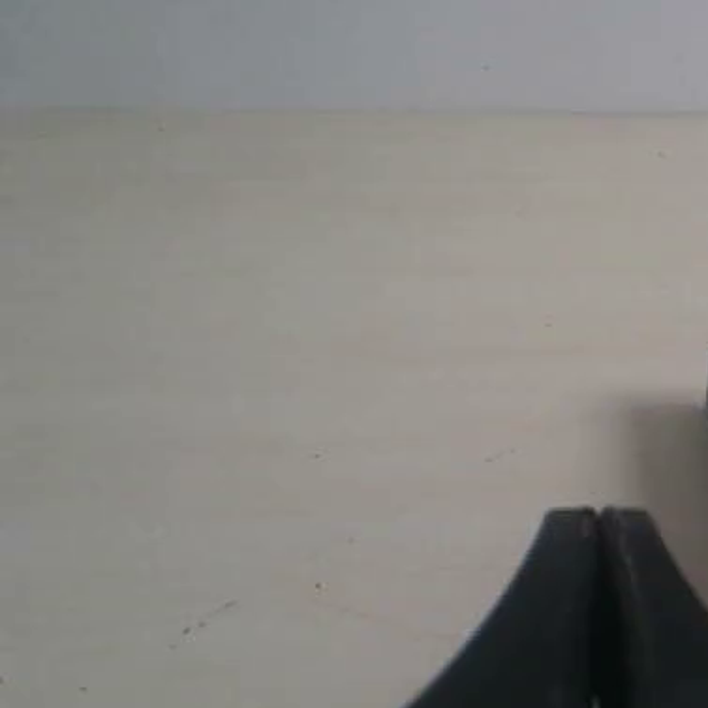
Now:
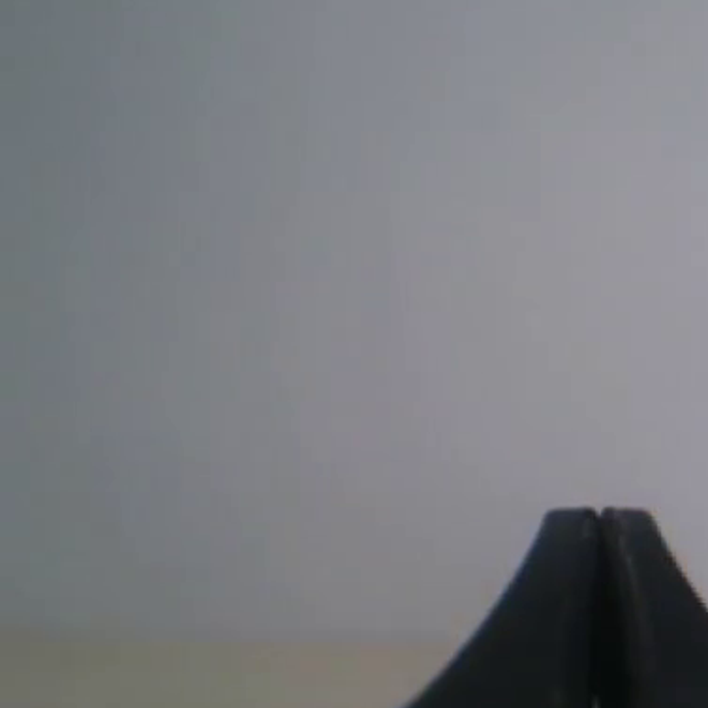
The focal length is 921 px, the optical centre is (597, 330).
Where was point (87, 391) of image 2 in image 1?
out of view
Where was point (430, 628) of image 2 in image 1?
[525, 59]
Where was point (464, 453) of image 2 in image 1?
out of view
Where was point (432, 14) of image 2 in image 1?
out of view
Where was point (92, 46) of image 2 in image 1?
out of view
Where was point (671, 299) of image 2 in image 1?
out of view
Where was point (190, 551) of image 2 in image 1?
out of view
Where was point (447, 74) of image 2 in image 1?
out of view
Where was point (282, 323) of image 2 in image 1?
out of view
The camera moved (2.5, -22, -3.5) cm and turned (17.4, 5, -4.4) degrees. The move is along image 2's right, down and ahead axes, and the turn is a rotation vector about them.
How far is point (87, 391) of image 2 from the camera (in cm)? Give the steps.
In image 1: out of view, so can't triangulate
Depth by eye ≈ 61.5 cm
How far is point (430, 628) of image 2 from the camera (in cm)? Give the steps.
In image 1: (525, 59)
Lens distortion: small
With the camera's turn undone = (525, 59) rotated by (-17.4, -5, 4.4) degrees = (457, 337)
Parallax in y = 337 - 628 = -291 px
Pixels from centre = 337 - 330 = 7 px
Depth = (focal length · move down - pixels from centre · move ahead) / parallax = (921 · (-22) - 7 · (-3.5)) / (-291) = (-20262 - (-24.5)) / (-291) = -20237.5 / (-291) = 69.5 cm
